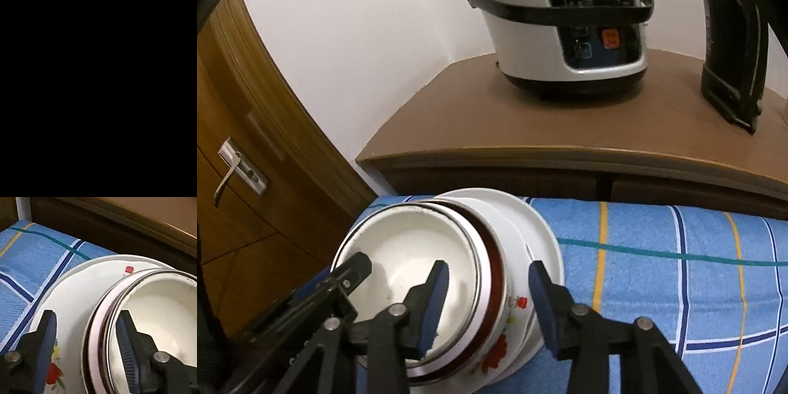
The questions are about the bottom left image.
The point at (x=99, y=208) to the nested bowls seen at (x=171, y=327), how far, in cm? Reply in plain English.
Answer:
The vector from the point at (x=99, y=208) to the nested bowls seen at (x=171, y=327) has a length of 17.3 cm.
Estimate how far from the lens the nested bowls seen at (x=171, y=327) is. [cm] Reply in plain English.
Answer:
Measured from the camera, the nested bowls seen at (x=171, y=327) is 16.5 cm away.
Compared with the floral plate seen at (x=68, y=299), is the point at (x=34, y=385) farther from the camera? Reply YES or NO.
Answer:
NO
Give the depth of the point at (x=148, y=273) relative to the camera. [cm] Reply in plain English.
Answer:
The depth of the point at (x=148, y=273) is 13.5 cm.
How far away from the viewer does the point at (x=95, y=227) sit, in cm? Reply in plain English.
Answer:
The camera is separated from the point at (x=95, y=227) by 28.4 cm.
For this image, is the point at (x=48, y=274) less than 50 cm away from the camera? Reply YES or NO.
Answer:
YES
